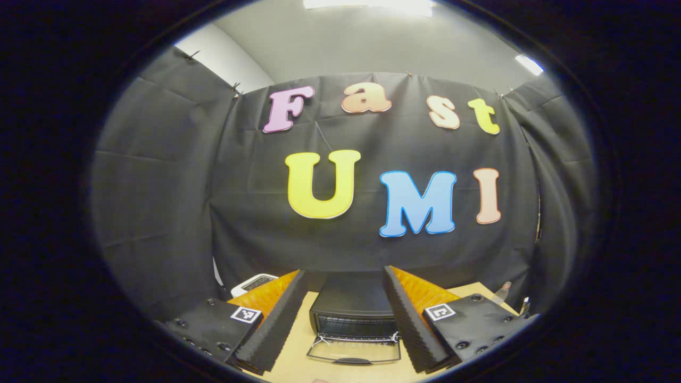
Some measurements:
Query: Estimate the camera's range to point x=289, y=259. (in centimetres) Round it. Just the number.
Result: 74
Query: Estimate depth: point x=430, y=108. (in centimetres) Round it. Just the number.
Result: 70
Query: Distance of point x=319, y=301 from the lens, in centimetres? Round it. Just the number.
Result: 41
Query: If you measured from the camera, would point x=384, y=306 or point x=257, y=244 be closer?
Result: point x=384, y=306
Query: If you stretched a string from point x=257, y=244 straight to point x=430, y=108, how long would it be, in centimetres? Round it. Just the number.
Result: 121
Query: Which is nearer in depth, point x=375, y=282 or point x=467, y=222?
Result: point x=375, y=282
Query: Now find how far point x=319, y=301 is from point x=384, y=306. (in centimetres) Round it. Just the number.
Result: 19
